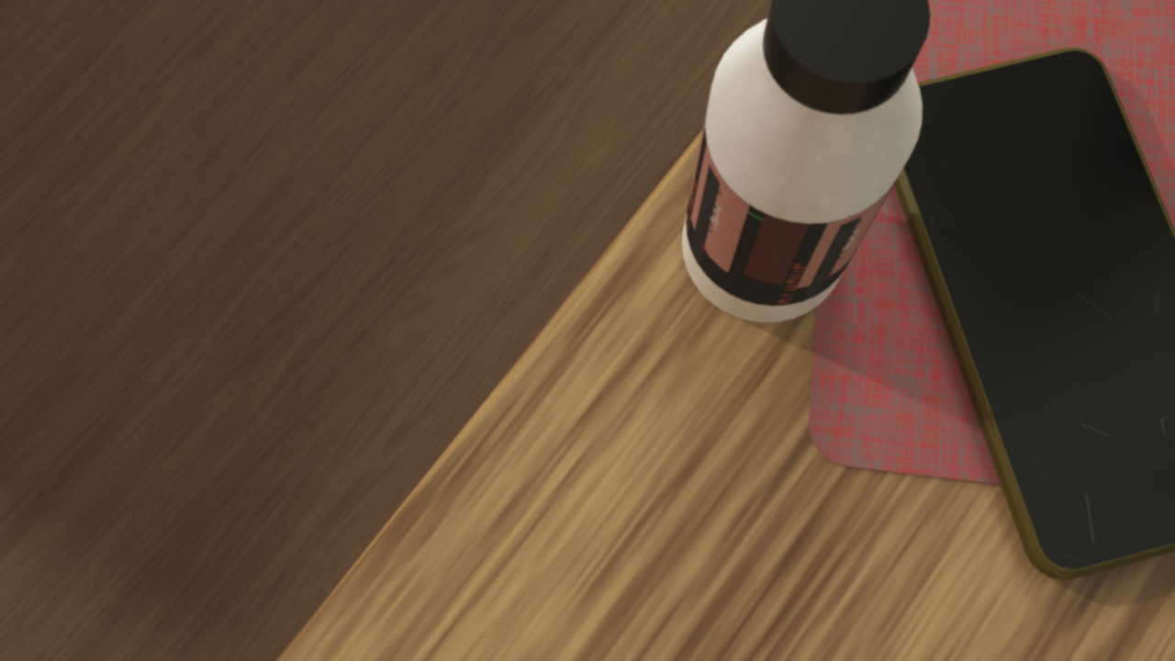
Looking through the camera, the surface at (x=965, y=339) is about 34.4 centimeters away.
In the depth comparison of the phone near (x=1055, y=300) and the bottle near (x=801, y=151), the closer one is the bottle.
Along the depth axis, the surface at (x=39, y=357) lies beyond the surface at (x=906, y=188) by 68.6 centimeters.
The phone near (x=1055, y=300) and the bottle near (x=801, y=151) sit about 12.2 centimeters from each other.
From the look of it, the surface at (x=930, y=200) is 35.5 centimeters from the camera.
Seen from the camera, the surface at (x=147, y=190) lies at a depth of 108.7 centimeters.
